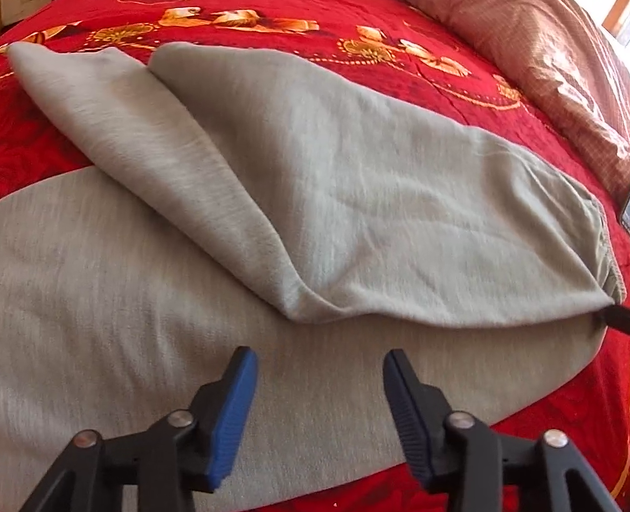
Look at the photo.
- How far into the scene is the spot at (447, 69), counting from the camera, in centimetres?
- 40.5 cm
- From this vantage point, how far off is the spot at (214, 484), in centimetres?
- 6.1 cm
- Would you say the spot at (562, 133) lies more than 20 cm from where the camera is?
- yes
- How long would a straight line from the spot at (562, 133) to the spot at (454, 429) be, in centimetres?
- 65.4 cm
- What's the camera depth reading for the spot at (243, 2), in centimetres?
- 40.4 cm
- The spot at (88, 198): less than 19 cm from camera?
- yes
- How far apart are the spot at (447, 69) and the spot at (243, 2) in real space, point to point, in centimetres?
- 33.5 cm
